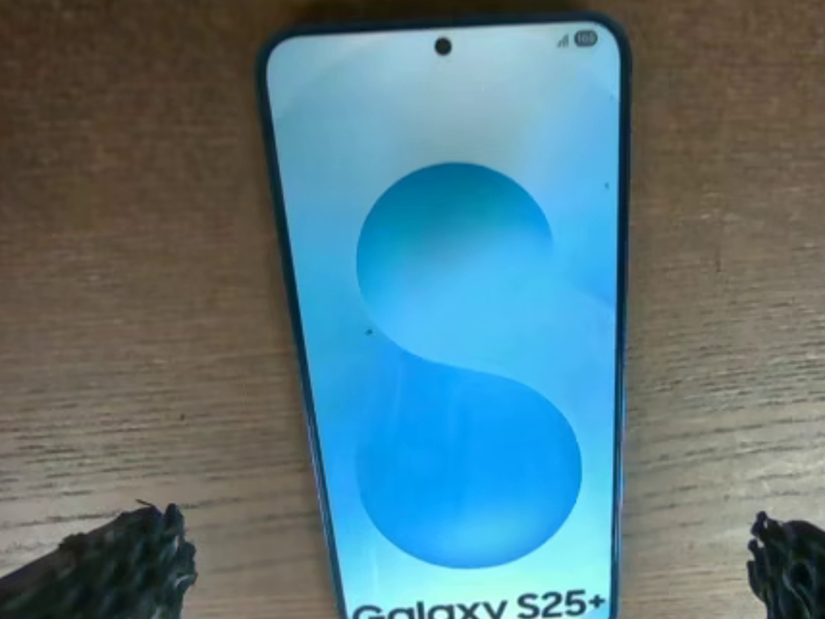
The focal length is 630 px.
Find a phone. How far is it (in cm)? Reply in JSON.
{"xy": [448, 126], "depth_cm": 12.9}
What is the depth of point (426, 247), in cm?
13.7
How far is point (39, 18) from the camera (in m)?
0.127
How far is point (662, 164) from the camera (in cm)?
14.5
